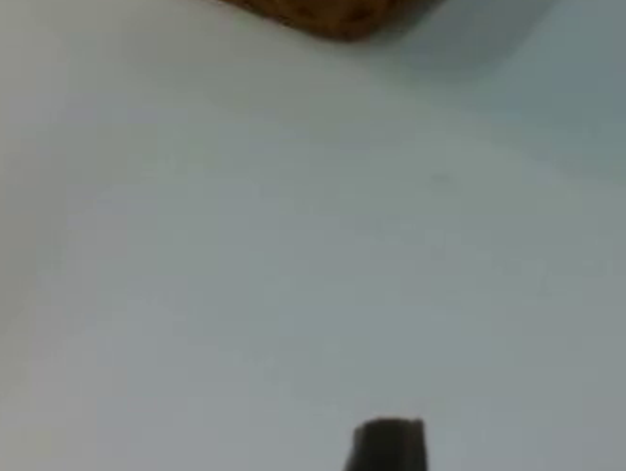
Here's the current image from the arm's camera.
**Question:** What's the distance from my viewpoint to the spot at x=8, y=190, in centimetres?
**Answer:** 52.7

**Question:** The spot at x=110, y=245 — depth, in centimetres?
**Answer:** 50.2

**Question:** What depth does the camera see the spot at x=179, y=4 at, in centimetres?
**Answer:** 60.0

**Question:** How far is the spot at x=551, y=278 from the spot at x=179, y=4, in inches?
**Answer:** 9.9

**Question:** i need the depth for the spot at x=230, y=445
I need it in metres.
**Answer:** 0.438

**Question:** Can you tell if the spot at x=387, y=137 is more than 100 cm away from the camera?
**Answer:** No.

